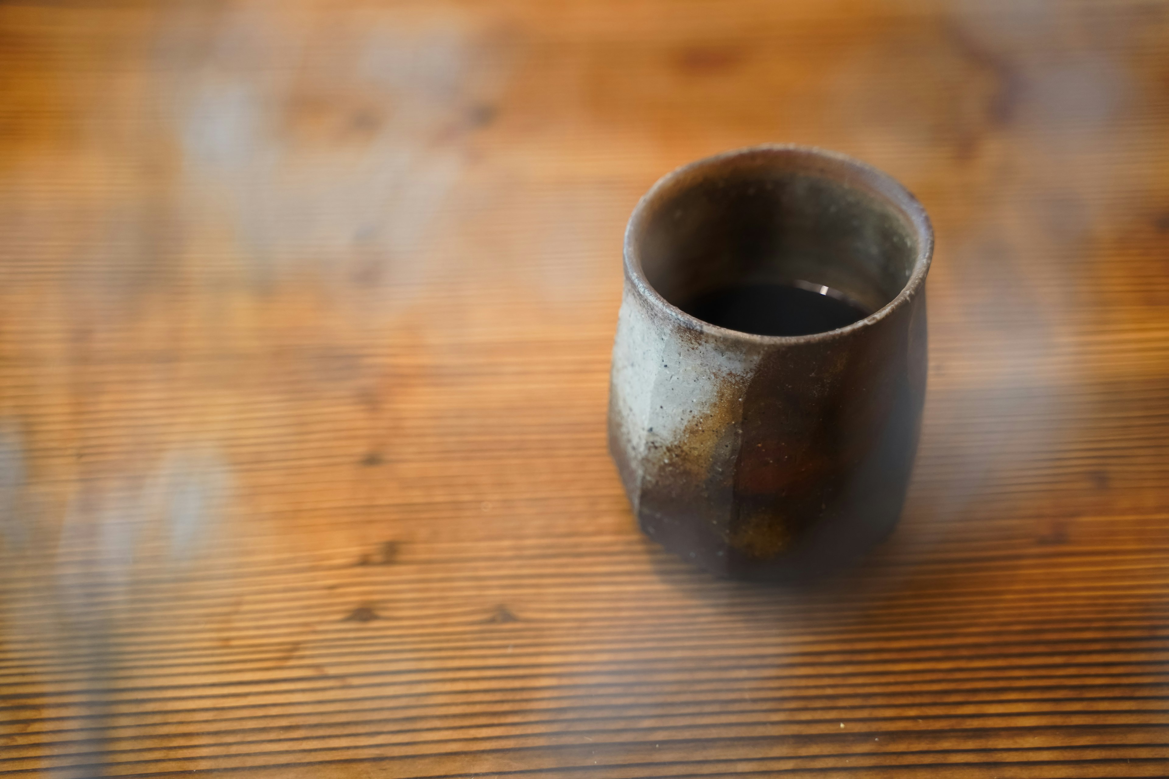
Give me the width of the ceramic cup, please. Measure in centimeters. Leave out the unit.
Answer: 7.6
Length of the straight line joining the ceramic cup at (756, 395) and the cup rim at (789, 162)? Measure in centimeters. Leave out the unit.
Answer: 7.4
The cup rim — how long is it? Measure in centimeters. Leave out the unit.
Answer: 7.4
